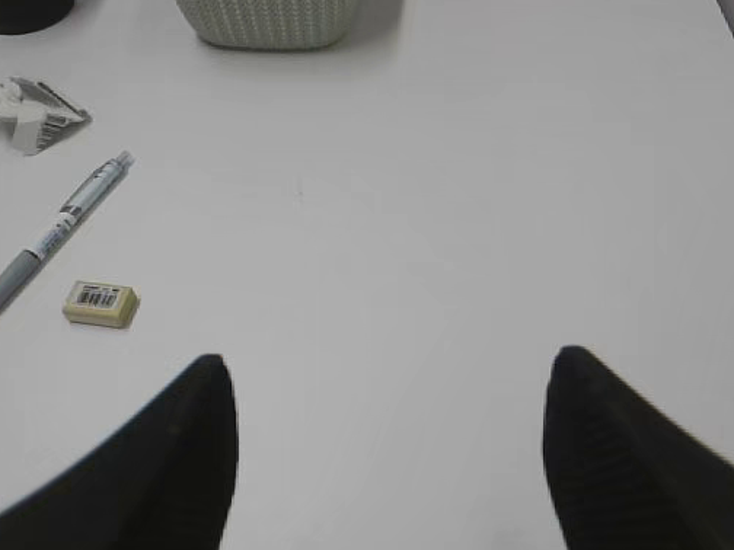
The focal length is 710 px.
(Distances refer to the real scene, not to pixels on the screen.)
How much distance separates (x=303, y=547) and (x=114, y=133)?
30.9cm

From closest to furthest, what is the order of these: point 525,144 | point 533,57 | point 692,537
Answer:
point 692,537, point 525,144, point 533,57

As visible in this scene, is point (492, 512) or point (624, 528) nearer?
point (624, 528)

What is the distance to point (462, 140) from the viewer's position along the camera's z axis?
1.562ft

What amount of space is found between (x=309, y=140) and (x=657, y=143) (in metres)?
0.23

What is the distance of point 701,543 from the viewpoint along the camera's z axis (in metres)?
0.07

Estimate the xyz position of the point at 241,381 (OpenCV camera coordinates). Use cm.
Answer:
(-6.5, 5.6, 37.7)

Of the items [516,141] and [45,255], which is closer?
[45,255]

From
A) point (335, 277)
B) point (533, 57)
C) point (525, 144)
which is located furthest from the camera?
point (533, 57)

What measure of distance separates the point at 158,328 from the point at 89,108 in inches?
7.82

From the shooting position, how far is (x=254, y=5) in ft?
1.63

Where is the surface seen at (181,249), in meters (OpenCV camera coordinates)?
(-0.110, -0.015, 0.431)

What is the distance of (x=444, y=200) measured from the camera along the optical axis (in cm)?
44.5

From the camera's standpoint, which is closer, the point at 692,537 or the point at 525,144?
the point at 692,537

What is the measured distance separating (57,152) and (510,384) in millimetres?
331

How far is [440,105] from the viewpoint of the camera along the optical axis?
0.50 meters

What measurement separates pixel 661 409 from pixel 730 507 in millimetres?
308

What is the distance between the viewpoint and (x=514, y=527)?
1.074ft

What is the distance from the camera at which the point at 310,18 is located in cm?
50.7

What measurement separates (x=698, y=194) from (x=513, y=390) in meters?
0.19

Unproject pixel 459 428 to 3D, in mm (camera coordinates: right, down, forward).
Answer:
(46, 76, 356)

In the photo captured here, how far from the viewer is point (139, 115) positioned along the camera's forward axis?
0.50 m

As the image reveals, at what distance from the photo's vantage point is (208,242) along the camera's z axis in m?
0.43
